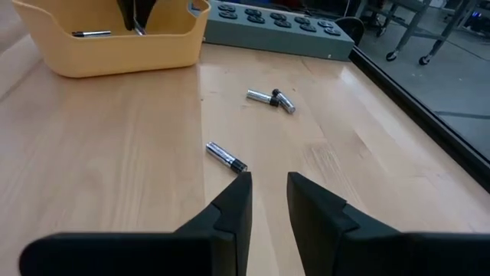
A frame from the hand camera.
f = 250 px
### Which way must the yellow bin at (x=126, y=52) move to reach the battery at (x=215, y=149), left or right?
right

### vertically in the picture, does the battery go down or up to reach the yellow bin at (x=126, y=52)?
up

